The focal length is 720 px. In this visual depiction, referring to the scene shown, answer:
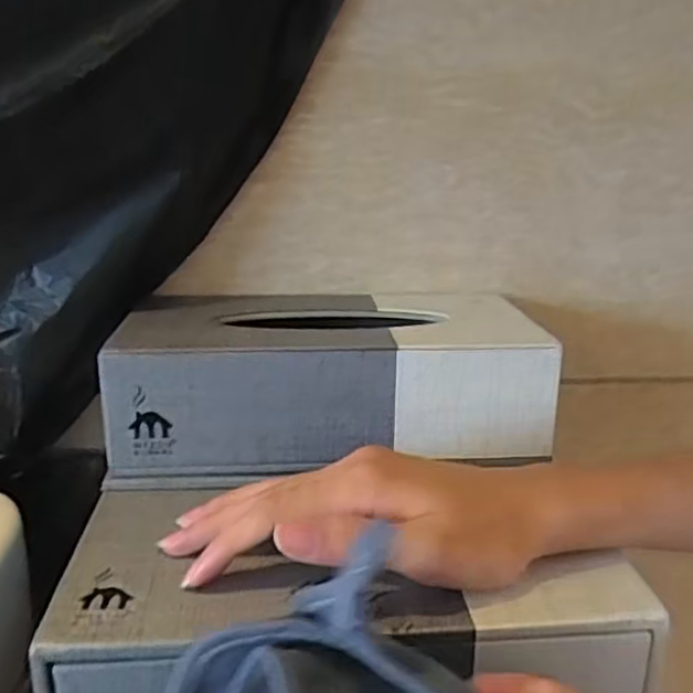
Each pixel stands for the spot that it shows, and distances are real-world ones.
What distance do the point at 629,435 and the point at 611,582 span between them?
0.791 ft

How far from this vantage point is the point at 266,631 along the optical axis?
26.7 cm

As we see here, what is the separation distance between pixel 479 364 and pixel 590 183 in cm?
17.3

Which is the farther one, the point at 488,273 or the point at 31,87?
the point at 488,273

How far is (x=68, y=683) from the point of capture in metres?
0.277

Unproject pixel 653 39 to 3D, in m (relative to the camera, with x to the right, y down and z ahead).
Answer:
(0.187, -0.187, 0.441)

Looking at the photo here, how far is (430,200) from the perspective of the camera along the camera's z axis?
0.474 m

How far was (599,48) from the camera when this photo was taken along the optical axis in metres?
0.441

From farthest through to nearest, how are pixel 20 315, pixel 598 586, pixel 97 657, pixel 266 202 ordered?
pixel 266 202 > pixel 20 315 > pixel 598 586 > pixel 97 657

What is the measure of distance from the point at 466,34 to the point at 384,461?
273mm

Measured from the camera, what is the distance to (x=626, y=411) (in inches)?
20.72

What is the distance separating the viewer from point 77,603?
29.4 centimetres

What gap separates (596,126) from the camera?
46.2 centimetres

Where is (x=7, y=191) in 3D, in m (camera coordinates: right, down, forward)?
(-0.181, -0.083, 0.387)

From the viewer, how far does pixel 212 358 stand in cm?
36.6

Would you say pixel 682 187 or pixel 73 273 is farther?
pixel 682 187

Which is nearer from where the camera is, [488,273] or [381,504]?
[381,504]

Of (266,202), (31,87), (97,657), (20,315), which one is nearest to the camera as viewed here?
(97,657)

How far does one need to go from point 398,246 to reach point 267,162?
0.101m

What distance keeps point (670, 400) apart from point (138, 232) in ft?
1.272

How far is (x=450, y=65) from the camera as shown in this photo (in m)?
0.443

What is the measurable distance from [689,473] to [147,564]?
0.819ft

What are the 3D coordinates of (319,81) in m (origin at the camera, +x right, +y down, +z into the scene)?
(-0.016, -0.161, 0.438)
